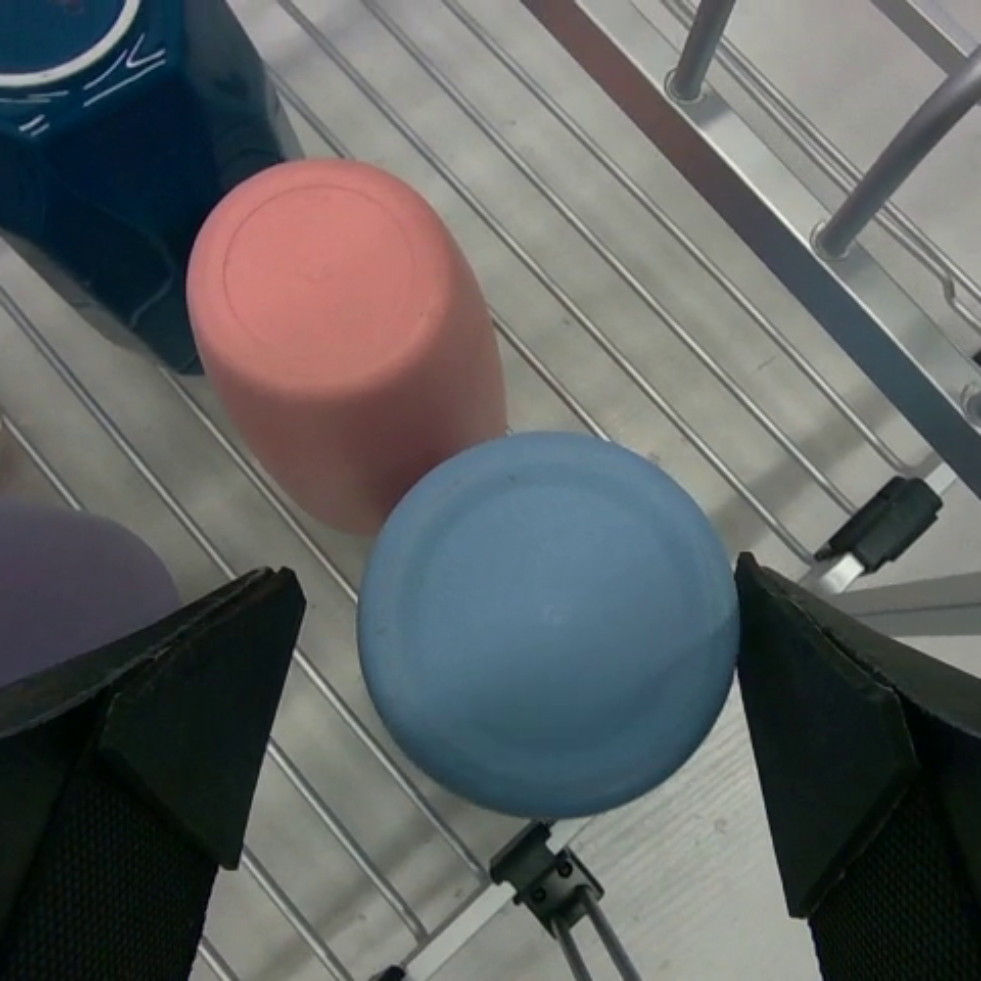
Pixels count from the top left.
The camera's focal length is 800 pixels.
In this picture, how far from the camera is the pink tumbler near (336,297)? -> Its depth is about 15 cm.
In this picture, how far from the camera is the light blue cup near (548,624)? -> Its depth is about 12 cm.
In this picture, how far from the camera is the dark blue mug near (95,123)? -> Its depth is about 16 cm.
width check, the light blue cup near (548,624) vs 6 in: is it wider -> Nope.
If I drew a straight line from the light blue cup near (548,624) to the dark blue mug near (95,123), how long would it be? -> 14 cm or so.
